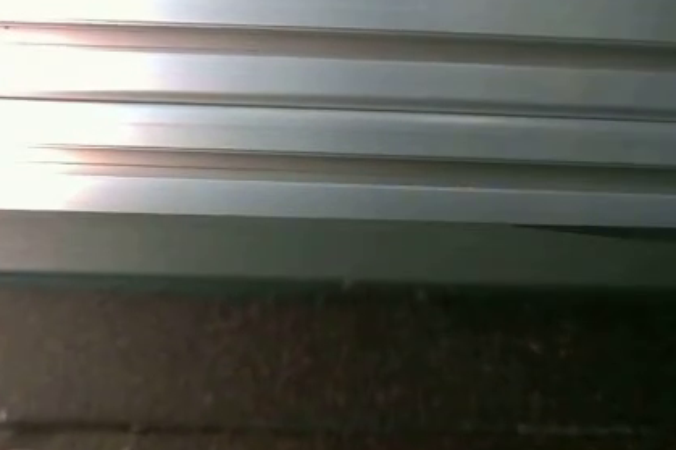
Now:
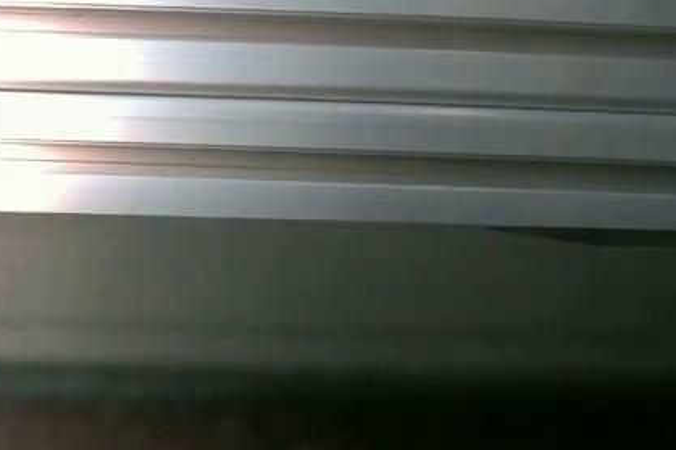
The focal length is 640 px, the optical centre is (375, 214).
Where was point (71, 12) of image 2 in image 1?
[131, 28]
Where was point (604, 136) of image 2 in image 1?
[617, 142]
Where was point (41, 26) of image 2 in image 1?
[102, 41]
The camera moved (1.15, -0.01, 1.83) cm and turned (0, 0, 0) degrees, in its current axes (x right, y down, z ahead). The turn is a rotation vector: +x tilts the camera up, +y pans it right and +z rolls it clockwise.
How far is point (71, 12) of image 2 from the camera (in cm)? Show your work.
In image 1: (131, 28)
Lens distortion: small
Without the rotation = (131, 28) rotated by (0, 0, 0) degrees = (131, 28)
Shift in x = 131 - 71 = 60 px
Pixels from centre = 131 - 375 = -244 px
Depth = (focal length * move right - pixels from centre * move ahead) / shift = (640 * 1.15 - (-244) * 1.83) / 60 = (736 - (-446.52)) / 60 = 1182.52 / 60 = 19.7 cm
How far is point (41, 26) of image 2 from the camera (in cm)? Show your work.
In image 1: (102, 41)
Lens distortion: small
Without the rotation = (102, 41) rotated by (0, 0, 0) degrees = (102, 41)
Shift in x = 102 - 41 = 61 px
Pixels from centre = 102 - 375 = -273 px
Depth = (focal length * move right - pixels from centre * move ahead) / shift = (640 * 1.15 - (-273) * 1.83) / 61 = (736 - (-499.59)) / 61 = 1235.59 / 61 = 20.3 cm
